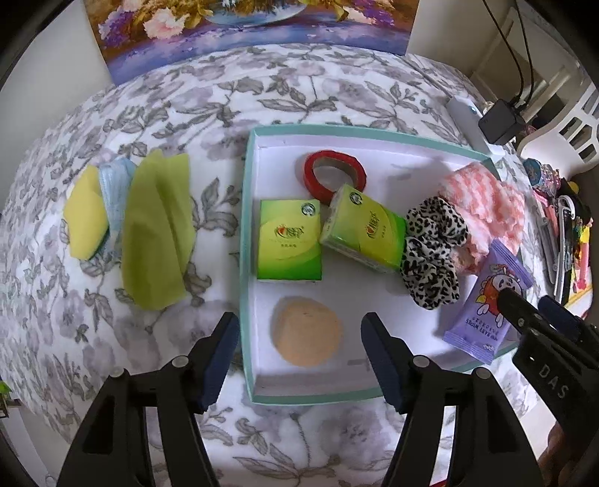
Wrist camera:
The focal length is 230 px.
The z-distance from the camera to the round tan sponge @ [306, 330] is 164 millimetres.
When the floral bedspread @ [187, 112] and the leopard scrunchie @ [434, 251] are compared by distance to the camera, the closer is the leopard scrunchie.
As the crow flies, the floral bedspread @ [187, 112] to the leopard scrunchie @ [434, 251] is 323 millimetres.
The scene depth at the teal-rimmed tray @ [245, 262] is 165 millimetres.
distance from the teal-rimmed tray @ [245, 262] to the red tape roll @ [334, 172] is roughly 121 millimetres
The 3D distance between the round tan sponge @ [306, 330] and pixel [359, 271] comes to 68 millimetres.
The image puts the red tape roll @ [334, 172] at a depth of 210 millimetres.
